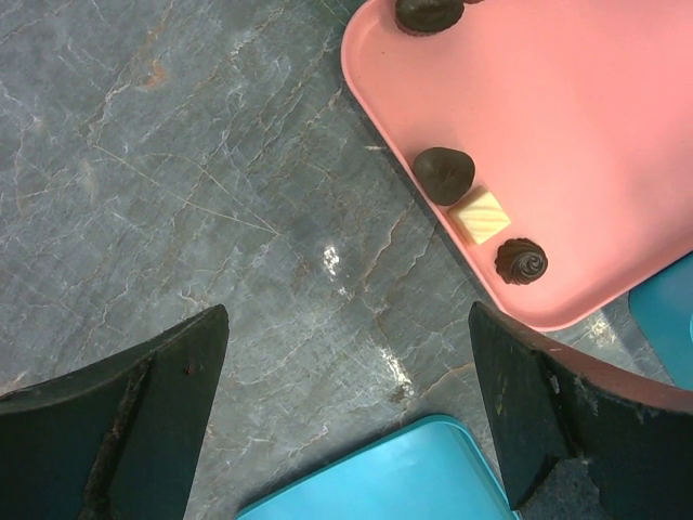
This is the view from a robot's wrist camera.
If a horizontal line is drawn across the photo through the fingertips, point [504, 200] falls above it.
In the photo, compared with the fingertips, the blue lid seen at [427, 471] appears lower.
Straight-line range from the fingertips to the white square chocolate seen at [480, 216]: 125 mm.
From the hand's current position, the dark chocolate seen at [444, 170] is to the right.
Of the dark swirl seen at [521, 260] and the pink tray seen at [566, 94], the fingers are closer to the dark swirl.
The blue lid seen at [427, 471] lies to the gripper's right.
